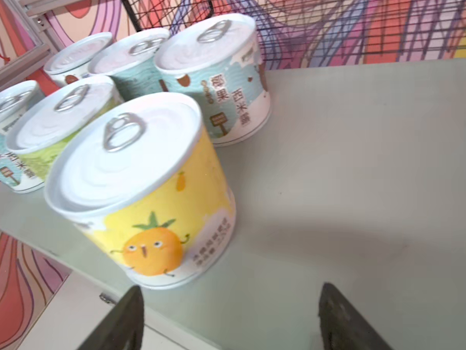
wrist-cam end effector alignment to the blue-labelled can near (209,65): 0.8 cm left, 6.0 cm up
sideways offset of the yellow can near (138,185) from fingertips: 3.2 cm left
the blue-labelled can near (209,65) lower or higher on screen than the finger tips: higher
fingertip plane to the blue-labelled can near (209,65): 10.0 cm
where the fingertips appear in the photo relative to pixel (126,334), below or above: above
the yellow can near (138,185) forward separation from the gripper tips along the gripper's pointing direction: 1.9 cm
